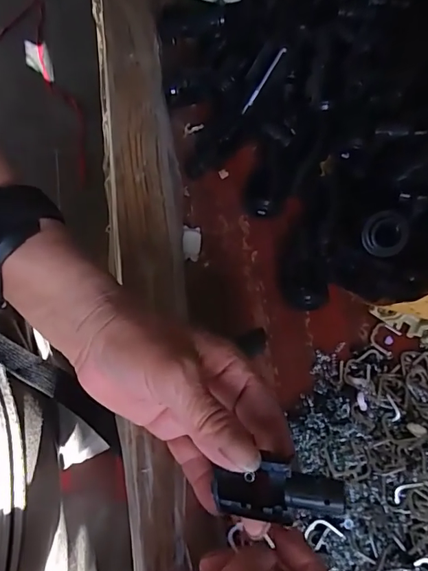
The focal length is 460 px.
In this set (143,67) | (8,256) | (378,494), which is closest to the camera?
(8,256)

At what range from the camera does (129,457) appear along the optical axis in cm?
26.8

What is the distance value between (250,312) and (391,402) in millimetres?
100

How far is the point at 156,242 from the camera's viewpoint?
0.970ft

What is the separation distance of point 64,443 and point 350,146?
32.0 cm

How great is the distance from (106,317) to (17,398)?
129mm

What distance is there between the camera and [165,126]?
0.32m

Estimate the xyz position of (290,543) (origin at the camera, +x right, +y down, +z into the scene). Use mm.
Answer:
(34, 119, 221)

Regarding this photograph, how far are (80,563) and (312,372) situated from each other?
0.780 feet

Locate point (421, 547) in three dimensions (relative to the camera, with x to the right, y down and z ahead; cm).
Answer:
(10.8, 13.7, 25.9)

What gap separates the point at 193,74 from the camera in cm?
33.2

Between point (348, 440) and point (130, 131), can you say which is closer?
point (348, 440)

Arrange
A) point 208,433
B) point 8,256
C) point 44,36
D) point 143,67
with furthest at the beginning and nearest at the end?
1. point 44,36
2. point 143,67
3. point 8,256
4. point 208,433

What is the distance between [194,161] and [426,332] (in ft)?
0.64

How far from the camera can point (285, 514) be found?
195 mm

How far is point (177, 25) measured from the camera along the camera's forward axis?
0.35 m

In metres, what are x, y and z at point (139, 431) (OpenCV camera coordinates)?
(-0.045, 0.084, 0.268)

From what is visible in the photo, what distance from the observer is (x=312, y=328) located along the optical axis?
30.8cm

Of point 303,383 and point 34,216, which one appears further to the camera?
point 303,383

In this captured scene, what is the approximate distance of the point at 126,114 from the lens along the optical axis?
326 mm

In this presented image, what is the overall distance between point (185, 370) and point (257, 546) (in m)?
0.09

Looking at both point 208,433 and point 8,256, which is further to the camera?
point 8,256

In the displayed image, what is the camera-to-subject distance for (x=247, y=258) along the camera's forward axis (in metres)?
0.32
